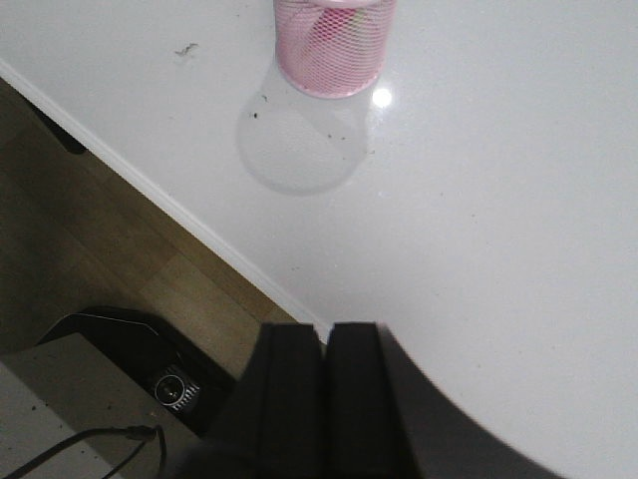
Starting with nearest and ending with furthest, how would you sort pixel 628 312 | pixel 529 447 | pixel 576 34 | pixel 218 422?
pixel 218 422 → pixel 529 447 → pixel 628 312 → pixel 576 34

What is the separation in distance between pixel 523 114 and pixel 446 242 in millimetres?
117

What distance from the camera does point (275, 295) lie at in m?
0.32

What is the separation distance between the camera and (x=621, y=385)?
30.5 cm

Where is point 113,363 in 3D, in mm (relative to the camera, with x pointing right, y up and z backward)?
(-360, -241, -879)

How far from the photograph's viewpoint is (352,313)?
0.32 metres

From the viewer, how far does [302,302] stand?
0.32 metres

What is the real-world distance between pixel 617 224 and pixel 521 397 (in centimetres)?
13.7

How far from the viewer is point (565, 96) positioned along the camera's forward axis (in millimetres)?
365

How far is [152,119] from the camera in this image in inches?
13.82

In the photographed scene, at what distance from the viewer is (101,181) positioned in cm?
117.0

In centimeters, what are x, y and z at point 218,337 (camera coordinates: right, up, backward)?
(-21.1, -23.8, -106.7)

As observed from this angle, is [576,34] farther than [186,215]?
Yes

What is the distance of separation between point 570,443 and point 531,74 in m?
0.25

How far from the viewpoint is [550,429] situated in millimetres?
297

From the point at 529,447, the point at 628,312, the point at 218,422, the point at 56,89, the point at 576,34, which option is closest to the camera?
the point at 218,422

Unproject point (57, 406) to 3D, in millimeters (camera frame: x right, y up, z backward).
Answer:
(-340, -234, -651)

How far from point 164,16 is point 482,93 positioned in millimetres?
246

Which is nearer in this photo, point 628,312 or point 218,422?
point 218,422

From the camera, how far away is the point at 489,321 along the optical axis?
31.5cm

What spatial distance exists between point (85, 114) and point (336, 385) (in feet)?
1.07

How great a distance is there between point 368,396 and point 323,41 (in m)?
0.26

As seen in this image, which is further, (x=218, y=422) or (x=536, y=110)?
(x=536, y=110)
